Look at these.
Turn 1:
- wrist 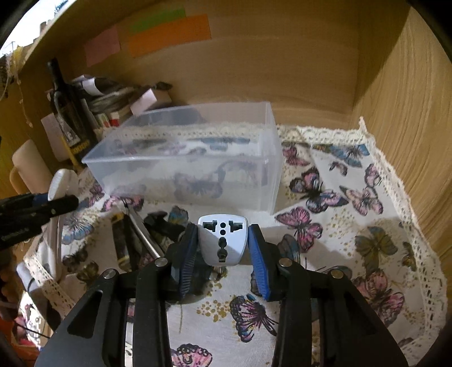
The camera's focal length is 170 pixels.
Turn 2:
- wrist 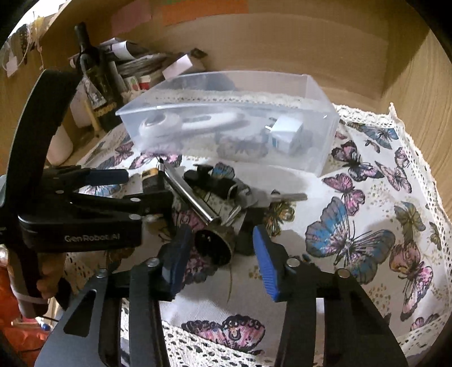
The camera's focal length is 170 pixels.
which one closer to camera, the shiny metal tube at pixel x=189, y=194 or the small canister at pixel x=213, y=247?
the small canister
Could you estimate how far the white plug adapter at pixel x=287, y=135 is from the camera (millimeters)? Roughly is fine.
153 millimetres
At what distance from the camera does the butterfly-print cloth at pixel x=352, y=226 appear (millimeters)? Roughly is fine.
128 millimetres
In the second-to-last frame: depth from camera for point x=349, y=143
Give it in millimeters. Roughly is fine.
259 millimetres
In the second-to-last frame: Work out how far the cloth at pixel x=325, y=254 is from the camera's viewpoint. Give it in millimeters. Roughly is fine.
144 millimetres
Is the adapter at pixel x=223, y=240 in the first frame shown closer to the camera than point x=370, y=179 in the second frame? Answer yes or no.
yes
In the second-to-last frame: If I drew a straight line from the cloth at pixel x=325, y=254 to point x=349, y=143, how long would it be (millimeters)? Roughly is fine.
234 millimetres
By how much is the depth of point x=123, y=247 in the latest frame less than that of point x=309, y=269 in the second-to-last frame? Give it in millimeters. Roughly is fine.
46 millimetres
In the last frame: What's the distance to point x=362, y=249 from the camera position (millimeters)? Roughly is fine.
110 millimetres
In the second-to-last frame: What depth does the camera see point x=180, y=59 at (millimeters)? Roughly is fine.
303 millimetres
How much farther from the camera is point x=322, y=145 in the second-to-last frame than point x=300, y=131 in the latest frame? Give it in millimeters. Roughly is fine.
131 millimetres
